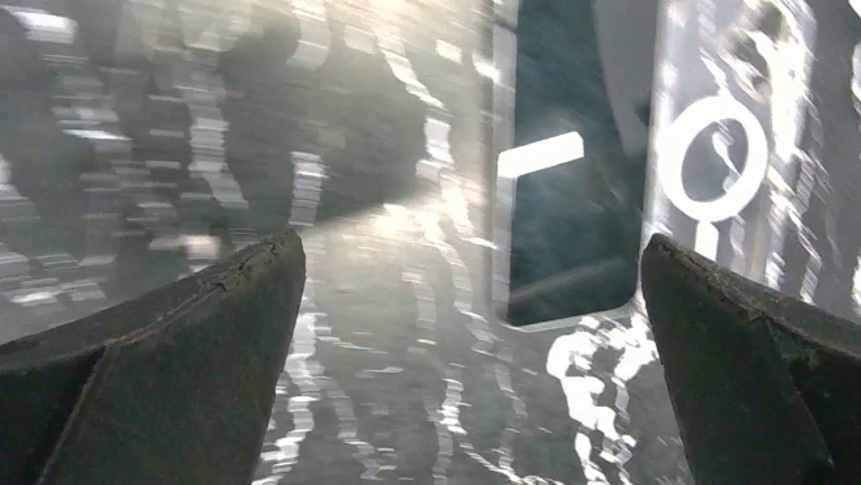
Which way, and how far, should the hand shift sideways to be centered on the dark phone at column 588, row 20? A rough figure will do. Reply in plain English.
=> About 5 cm to the right, I think.
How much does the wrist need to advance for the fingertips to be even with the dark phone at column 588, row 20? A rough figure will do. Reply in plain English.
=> About 11 cm.
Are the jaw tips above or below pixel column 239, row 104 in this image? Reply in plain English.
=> The jaw tips appear below pixel column 239, row 104 in the image.
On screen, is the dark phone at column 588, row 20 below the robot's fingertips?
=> No.
